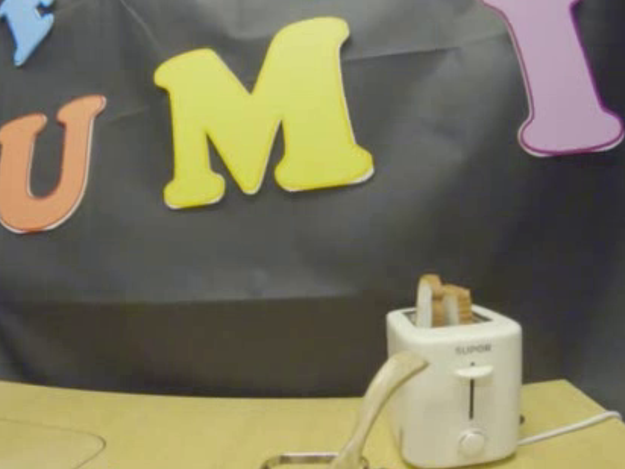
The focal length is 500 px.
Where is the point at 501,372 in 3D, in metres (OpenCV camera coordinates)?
(0.196, 0.149, 0.464)

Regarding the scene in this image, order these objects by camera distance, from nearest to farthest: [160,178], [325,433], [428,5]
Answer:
[325,433], [428,5], [160,178]

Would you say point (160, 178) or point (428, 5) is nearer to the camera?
point (428, 5)

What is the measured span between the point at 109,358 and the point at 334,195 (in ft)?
1.76

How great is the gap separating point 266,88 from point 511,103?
0.39m

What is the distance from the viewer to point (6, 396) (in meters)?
0.80

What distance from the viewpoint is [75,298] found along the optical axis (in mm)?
884

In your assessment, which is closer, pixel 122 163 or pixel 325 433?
pixel 325 433

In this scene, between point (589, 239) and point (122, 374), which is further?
point (122, 374)

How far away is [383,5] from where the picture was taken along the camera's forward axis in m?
0.75

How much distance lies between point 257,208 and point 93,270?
35.7 cm

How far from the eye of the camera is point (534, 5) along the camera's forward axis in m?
0.66

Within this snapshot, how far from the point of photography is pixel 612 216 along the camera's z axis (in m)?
0.64

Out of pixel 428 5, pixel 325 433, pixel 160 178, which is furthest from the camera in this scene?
pixel 160 178

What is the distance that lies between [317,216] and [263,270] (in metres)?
0.13

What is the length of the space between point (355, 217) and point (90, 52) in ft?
2.38

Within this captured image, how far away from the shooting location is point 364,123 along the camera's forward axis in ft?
2.44

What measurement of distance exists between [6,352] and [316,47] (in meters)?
0.97

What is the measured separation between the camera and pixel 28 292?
93.0cm

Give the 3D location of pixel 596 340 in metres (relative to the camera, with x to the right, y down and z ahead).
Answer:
(0.428, 0.157, 0.639)

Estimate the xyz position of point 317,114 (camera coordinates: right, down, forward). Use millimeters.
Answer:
(13, -215, 768)

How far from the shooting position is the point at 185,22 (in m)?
0.87

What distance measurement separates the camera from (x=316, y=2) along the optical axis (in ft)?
2.58
